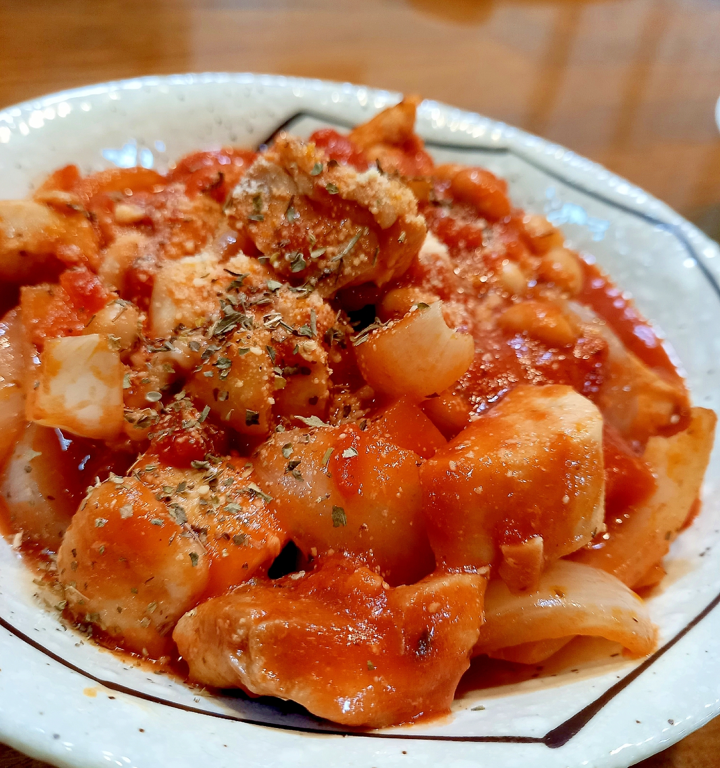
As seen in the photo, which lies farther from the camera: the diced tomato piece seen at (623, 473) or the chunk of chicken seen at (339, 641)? the diced tomato piece
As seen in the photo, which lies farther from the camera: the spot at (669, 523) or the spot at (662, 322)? the spot at (662, 322)
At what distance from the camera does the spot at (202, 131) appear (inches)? 9 in
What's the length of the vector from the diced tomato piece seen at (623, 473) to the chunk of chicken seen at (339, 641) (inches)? 3 in
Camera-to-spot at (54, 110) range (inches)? 8 in
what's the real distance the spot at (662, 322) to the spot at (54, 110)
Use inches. 6 in
